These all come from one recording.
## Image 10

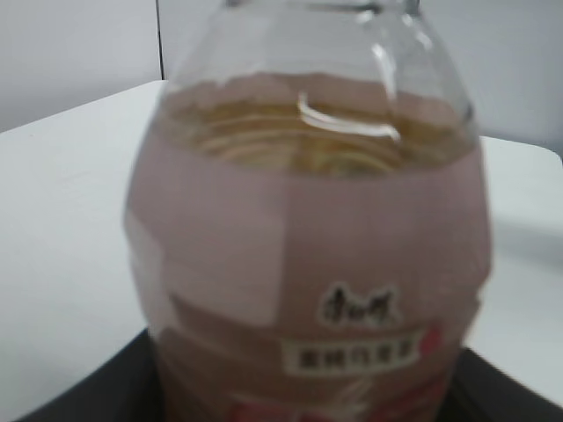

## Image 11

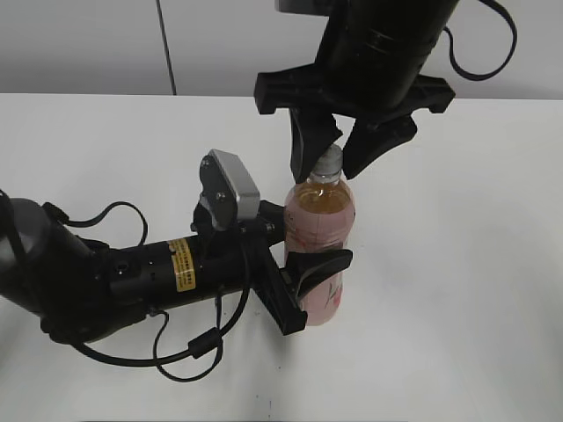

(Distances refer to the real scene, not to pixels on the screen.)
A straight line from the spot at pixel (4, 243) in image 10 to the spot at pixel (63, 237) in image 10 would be 3.5 cm long.
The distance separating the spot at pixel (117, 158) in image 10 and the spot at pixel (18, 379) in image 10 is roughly 24.9 cm.
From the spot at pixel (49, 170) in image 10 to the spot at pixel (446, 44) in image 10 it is 46.2 cm.
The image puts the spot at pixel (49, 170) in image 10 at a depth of 38.2 cm.
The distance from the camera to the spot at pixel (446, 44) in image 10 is 53.3 cm.
